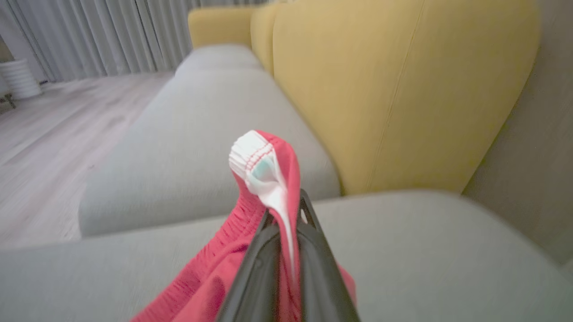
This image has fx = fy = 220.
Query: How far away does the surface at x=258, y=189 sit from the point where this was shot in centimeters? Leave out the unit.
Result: 9.3
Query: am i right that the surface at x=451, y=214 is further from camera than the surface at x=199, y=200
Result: no
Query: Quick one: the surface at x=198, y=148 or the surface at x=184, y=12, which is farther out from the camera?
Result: surface at x=184, y=12
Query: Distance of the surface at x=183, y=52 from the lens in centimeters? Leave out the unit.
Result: 294.5
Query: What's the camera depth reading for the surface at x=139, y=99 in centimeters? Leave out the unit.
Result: 198.0
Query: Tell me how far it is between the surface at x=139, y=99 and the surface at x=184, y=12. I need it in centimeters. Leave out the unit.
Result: 155.0
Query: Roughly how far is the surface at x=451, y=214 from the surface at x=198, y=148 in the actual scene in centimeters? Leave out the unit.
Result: 51.3
